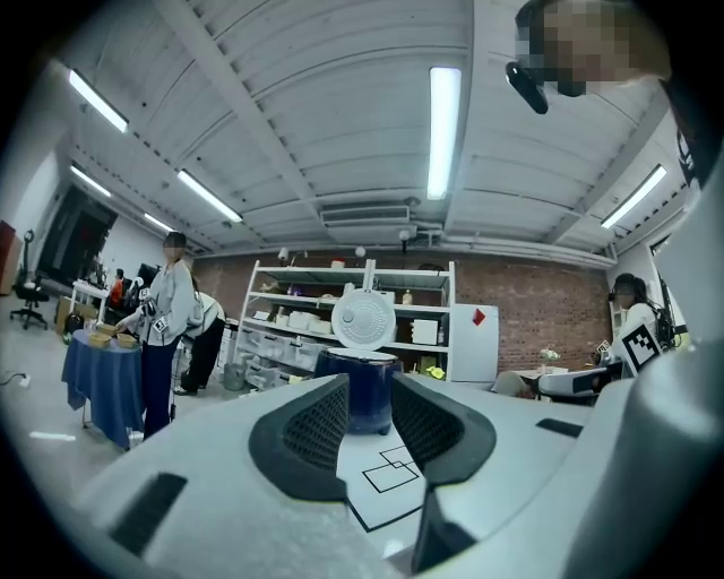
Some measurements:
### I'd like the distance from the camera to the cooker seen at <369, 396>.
39cm

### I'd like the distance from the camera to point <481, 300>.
224cm

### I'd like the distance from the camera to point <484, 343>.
157cm

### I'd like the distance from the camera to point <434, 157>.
114cm

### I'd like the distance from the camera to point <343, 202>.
233cm

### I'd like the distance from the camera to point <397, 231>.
232cm

